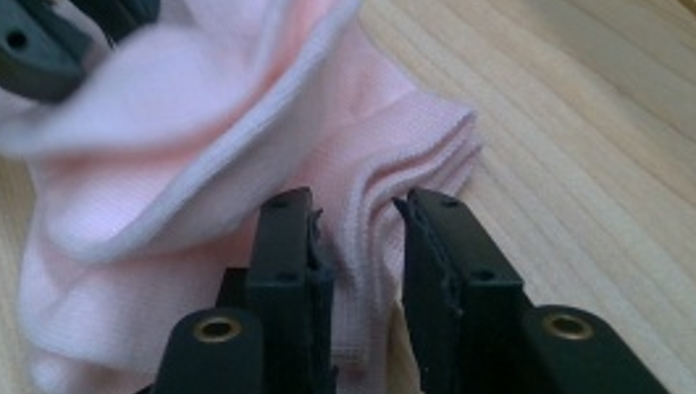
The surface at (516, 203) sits 13 centimetres from the camera.
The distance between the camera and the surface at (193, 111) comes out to 8 centimetres.
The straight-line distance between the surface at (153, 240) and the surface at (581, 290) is 9 centimetres.
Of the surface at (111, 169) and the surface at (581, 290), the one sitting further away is the surface at (581, 290).
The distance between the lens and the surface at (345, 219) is 10 centimetres.
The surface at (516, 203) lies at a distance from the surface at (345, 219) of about 5 centimetres.
